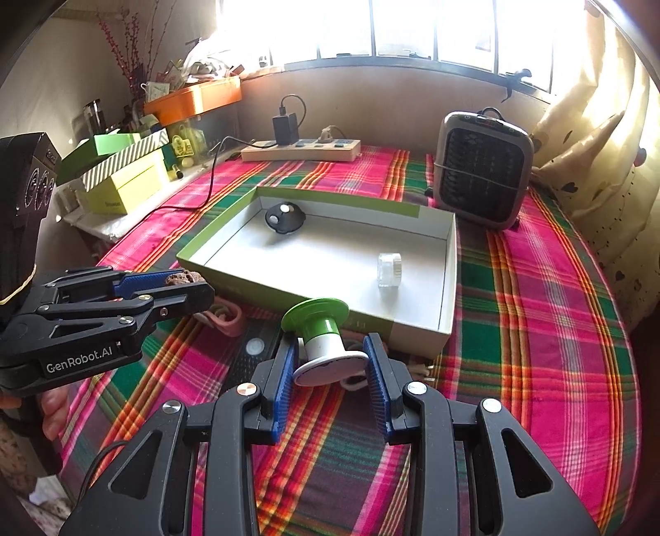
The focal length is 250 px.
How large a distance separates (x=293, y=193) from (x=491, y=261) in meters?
0.237

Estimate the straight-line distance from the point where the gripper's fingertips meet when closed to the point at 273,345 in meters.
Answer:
0.049

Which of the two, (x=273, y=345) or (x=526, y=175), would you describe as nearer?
(x=273, y=345)

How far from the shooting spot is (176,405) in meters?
0.065

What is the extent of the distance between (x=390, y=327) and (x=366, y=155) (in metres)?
0.418

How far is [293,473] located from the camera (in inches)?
4.60

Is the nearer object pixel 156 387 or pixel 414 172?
pixel 156 387

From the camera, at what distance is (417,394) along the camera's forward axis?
0.242 feet

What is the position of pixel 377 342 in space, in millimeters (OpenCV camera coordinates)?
(22, 29, 108)

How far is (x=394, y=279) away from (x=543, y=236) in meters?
0.264

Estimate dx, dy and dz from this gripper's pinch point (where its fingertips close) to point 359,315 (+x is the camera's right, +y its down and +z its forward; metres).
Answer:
(0.019, -0.012, 0.028)

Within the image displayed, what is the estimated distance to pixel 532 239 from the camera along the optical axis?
254mm

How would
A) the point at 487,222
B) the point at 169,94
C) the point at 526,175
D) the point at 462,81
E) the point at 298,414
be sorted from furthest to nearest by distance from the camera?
the point at 169,94, the point at 462,81, the point at 487,222, the point at 526,175, the point at 298,414

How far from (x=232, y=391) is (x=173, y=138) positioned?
0.725 meters

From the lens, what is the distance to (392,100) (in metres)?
0.455

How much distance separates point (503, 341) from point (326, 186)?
30.4 centimetres

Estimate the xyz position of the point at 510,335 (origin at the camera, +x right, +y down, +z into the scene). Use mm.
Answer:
(152, 49, 167)

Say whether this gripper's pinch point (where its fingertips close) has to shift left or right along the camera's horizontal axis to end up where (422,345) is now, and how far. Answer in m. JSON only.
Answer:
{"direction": "right", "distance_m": 0.061}

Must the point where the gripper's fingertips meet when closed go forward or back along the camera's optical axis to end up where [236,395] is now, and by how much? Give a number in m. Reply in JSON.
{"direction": "back", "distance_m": 0.056}

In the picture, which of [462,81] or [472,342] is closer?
[472,342]

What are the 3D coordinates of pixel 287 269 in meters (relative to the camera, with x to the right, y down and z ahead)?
(-0.038, -0.006, 0.238)

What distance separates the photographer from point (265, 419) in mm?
69

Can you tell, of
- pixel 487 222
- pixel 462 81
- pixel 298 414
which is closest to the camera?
pixel 298 414

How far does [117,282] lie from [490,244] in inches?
13.82

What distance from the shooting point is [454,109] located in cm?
40.9

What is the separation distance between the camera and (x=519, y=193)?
0.698 ft

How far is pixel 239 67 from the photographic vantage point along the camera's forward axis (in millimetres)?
460
